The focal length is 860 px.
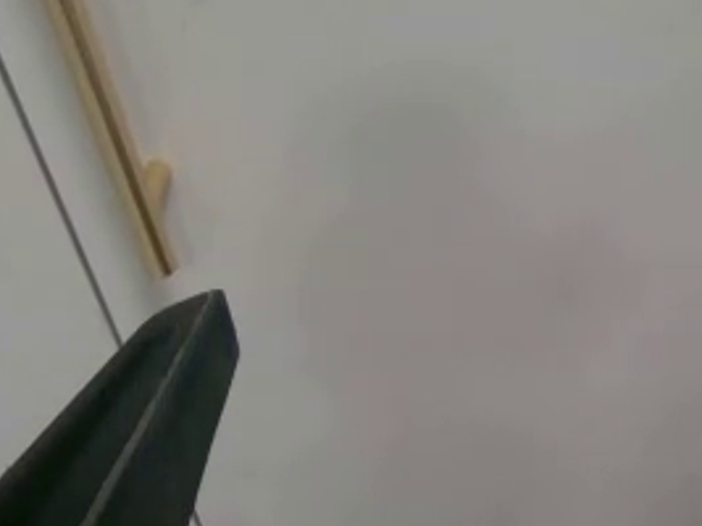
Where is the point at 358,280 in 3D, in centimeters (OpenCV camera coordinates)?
(0.4, 0.7, 32.1)

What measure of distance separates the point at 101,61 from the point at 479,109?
0.374 feet

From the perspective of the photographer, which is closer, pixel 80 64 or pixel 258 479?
pixel 80 64

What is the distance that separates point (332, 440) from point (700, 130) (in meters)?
0.199

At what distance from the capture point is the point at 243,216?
307 millimetres

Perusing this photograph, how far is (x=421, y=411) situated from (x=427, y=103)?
0.140 metres

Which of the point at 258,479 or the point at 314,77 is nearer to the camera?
the point at 314,77

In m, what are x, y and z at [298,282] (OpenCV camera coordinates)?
(-0.018, 0.008, 0.323)

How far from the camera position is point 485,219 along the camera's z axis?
11.95 inches

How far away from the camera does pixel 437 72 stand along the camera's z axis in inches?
10.74

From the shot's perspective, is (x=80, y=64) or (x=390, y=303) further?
(x=390, y=303)

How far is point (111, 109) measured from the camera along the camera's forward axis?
0.904 ft

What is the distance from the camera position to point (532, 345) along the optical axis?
0.338m

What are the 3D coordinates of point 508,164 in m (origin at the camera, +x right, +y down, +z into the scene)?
(0.054, -0.033, 0.290)

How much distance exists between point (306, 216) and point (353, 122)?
0.040m

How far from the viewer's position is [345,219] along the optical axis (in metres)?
0.306

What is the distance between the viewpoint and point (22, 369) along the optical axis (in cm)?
35.1

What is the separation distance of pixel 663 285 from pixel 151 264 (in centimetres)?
18.8

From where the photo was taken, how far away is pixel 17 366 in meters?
0.351

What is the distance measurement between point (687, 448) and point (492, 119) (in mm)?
194

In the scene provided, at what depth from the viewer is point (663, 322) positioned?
1.077ft
